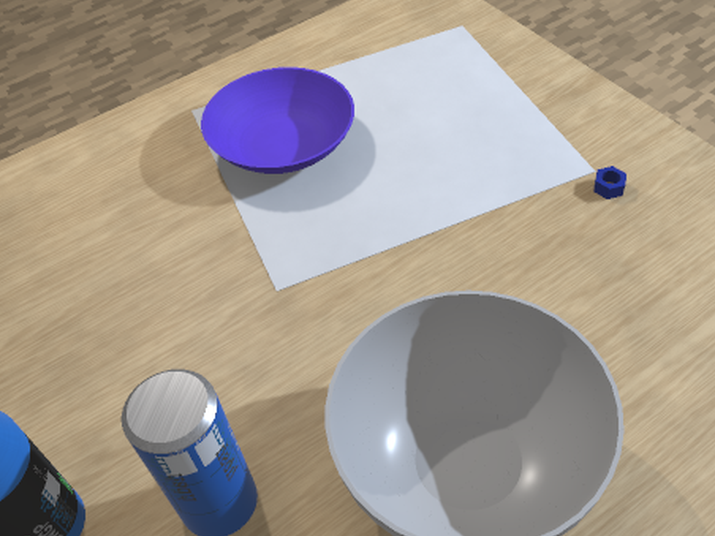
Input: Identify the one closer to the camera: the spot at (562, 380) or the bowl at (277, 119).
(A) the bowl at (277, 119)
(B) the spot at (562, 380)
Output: (B) the spot at (562, 380)
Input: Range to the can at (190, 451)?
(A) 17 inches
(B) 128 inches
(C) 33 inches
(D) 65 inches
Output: (A) 17 inches
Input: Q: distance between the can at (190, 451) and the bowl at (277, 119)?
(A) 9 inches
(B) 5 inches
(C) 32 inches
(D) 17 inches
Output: (D) 17 inches
